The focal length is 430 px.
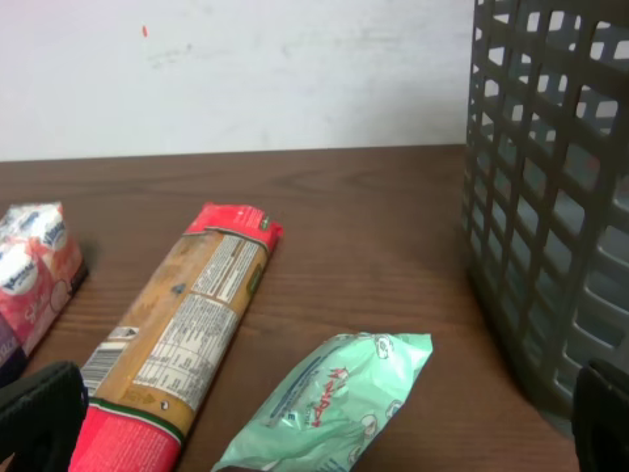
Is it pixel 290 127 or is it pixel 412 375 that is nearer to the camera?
pixel 412 375

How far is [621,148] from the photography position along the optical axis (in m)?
0.159

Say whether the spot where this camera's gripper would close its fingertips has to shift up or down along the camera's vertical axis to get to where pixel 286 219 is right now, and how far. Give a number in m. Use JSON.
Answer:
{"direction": "up", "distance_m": 0.052}

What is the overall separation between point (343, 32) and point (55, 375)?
535 millimetres

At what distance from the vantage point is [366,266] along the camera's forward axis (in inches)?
15.45

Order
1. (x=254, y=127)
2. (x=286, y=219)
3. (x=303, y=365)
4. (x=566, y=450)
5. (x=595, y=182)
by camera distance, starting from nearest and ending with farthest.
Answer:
1. (x=566, y=450)
2. (x=595, y=182)
3. (x=303, y=365)
4. (x=286, y=219)
5. (x=254, y=127)

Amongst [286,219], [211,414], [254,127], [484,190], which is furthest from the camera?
[254,127]

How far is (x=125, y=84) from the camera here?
0.556m

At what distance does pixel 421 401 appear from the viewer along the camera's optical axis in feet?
0.909

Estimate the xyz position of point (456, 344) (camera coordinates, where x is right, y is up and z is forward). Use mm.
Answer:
(103, -79, 317)

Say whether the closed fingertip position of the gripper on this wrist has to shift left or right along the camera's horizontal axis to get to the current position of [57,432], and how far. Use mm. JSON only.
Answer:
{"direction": "left", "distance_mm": 44}

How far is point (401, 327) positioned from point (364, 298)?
4.1cm

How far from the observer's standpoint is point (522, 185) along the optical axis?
241 millimetres

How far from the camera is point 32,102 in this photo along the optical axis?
0.565 m

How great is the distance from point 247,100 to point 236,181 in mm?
120

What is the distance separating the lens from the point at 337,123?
0.594m

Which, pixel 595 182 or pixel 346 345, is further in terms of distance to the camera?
pixel 346 345

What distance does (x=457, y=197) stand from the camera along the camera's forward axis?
0.493 m

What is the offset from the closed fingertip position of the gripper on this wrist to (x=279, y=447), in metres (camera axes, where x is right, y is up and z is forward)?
(-0.011, -0.073, 0.117)

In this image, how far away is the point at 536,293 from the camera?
9.38 inches

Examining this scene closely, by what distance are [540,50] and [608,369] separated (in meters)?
0.174

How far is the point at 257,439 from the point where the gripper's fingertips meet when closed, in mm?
144

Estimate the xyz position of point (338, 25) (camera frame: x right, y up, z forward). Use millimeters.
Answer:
(29, 259, 525)

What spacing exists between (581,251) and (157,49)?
527 millimetres

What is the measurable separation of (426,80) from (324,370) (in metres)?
0.451

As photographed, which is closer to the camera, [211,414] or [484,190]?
[211,414]

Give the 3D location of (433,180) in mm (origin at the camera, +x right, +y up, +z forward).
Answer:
(143, 68, 527)
